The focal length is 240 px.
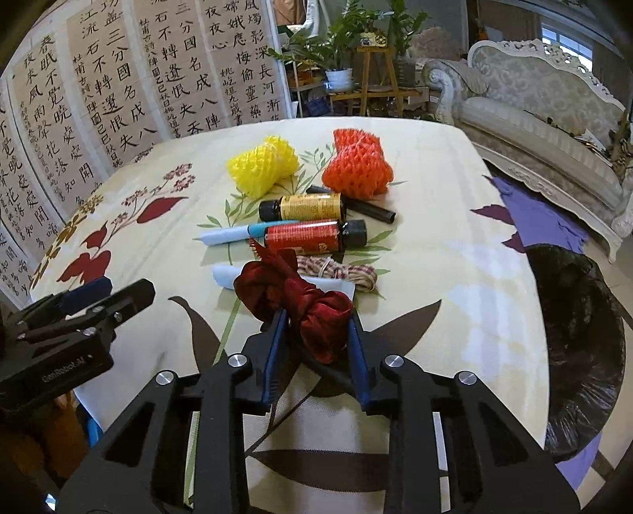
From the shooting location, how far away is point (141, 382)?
0.12 metres

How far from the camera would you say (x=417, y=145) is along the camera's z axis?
0.29 metres

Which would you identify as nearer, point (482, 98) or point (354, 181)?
point (354, 181)

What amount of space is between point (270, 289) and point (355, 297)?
58mm

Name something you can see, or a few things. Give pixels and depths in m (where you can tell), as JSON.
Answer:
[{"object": "blue pen", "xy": [234, 235], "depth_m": 0.193}, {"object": "orange foam net", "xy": [356, 164]}, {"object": "black tube", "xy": [372, 212], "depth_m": 0.195}, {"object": "crumpled dark red ribbon", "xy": [301, 301], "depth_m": 0.114}, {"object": "red bottle", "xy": [309, 237], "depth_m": 0.167}, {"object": "black trash bag", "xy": [582, 348]}]

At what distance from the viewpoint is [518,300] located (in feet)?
0.41

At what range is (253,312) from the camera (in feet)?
0.40

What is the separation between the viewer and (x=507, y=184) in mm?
1178

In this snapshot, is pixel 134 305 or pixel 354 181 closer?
pixel 134 305

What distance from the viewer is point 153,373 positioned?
126 millimetres

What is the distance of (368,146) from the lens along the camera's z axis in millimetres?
182

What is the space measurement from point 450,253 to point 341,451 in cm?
14.9

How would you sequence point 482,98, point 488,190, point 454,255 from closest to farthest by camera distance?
1. point 454,255
2. point 488,190
3. point 482,98

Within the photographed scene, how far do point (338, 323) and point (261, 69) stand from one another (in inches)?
49.11

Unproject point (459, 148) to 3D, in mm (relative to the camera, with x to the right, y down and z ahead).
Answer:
(197, -148, 274)

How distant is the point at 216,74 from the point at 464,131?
1533 mm

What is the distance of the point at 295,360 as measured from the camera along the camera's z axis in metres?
0.13

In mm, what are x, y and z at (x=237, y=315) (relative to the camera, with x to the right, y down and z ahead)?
(-54, 40, 154)
